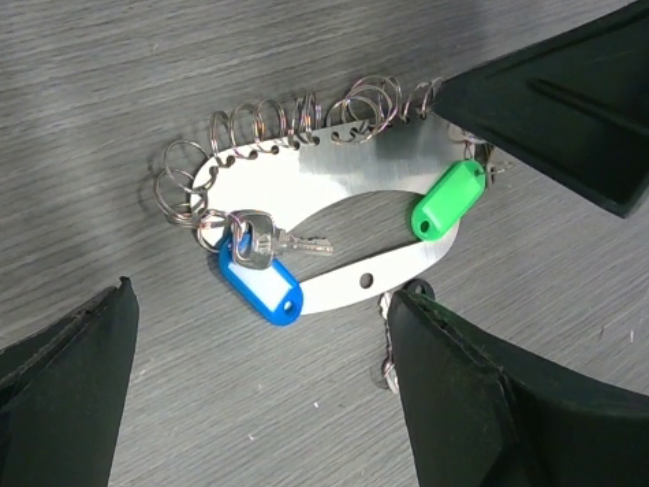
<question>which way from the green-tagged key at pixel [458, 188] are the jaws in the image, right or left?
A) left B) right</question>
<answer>A)</answer>
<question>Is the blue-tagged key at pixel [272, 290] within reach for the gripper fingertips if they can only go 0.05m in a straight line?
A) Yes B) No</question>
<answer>B)</answer>
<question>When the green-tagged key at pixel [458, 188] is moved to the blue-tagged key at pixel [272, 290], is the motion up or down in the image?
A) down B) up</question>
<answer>A)</answer>
